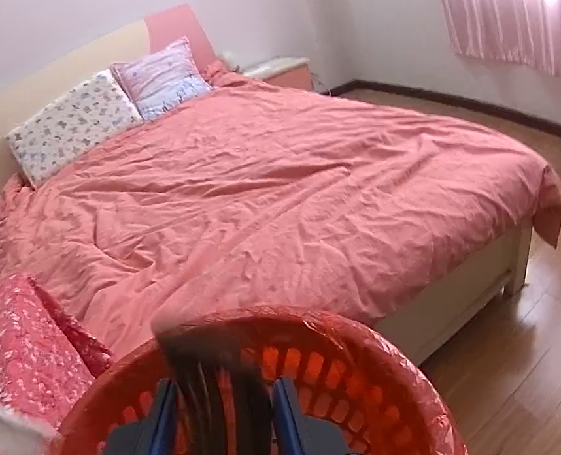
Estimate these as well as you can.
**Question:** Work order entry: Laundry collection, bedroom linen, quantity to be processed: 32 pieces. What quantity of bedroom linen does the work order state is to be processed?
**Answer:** 32 pieces

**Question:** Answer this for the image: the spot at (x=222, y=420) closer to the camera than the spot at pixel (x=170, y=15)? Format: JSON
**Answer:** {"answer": true}

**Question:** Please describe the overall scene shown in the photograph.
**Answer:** The photograph shows a bedroom with a large bed covered in pink bedding, with pillows at its head and a small bedside table beyond it. A red plastic basket with slotted sides stands in the foreground, with the gripper over it. The floor appears to be wooden, and a pink curtain hangs in the upper right corner.

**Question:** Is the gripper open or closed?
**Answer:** The gripper is open, with a visible gap between its two fingers.

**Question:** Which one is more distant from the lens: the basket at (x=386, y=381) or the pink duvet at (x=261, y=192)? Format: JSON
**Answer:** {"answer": "pink duvet"}

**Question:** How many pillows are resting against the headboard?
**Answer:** There are two pillows resting against the headboard.

